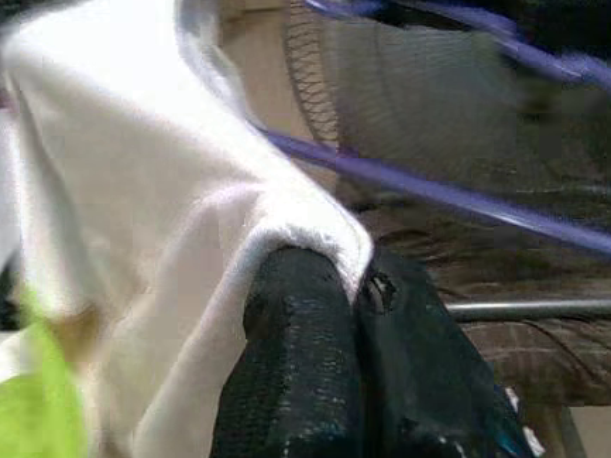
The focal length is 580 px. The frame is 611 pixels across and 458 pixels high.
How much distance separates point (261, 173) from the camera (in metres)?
0.104

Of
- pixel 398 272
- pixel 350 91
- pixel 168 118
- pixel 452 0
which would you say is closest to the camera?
pixel 398 272

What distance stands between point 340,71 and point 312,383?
1.756ft

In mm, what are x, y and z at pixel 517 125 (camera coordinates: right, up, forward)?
(205, 100, 558)

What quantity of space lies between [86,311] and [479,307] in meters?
0.514

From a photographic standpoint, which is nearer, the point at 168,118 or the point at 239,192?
the point at 239,192

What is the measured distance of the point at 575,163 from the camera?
58.2cm

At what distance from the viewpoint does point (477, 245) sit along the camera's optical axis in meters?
0.743

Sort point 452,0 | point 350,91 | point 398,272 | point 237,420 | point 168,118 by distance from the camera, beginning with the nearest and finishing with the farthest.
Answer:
point 237,420
point 398,272
point 168,118
point 452,0
point 350,91

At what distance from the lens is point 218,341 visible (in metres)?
0.098

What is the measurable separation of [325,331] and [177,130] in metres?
0.072

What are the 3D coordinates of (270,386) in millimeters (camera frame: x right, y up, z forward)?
(-4, -17, 61)

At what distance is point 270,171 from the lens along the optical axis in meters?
0.104

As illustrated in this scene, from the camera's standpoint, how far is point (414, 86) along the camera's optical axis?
1.806ft

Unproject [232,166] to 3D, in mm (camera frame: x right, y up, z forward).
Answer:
(-14, 12, 109)

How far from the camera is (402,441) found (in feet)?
0.193

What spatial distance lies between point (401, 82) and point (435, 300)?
501 millimetres

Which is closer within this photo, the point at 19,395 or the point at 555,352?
the point at 19,395

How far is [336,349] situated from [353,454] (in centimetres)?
1.2

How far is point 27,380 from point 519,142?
485mm

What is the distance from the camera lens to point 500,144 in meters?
0.569

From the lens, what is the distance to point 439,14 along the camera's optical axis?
21.5 centimetres
